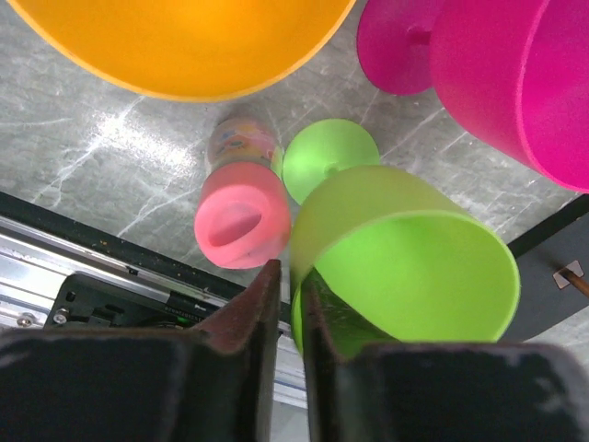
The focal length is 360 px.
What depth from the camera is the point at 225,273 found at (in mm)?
314

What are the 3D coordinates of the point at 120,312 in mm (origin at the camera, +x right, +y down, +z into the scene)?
(-151, 77, 311)

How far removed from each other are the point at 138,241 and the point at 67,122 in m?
0.100

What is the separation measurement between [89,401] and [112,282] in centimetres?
29.7

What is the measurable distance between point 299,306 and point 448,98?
10.1 centimetres

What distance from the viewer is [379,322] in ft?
0.595

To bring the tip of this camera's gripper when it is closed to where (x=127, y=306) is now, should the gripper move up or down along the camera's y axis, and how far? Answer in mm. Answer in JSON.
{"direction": "down", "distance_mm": 53}

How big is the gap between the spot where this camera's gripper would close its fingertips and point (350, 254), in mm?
70

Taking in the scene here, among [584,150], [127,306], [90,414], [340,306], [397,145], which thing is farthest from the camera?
[127,306]

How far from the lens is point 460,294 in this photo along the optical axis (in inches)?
6.37

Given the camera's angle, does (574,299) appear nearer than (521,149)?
No

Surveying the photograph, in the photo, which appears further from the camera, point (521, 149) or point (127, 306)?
point (127, 306)

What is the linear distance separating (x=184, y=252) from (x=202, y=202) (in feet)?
0.532

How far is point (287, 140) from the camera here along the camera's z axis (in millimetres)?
263

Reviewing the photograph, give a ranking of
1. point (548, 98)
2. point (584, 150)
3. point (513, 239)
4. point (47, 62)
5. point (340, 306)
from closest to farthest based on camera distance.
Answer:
point (340, 306)
point (584, 150)
point (548, 98)
point (47, 62)
point (513, 239)

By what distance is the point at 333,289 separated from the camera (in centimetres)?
19.6

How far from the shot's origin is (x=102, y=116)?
0.238 meters

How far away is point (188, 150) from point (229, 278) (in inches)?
4.69

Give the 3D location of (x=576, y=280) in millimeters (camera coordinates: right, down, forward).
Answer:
(261, 52, 328)

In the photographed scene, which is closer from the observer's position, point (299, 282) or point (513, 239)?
point (299, 282)

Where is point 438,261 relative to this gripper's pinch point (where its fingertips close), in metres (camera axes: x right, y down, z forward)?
(0.070, 0.000, 0.027)

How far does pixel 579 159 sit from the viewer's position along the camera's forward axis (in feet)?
0.423

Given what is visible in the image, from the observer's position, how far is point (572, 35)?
5.95 inches

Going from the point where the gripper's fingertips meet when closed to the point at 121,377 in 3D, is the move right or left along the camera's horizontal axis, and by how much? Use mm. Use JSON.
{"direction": "left", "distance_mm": 19}

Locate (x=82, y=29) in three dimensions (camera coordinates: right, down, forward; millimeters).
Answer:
(-50, -46, 84)

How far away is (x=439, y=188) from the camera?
0.299 m

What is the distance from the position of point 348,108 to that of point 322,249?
0.162 meters
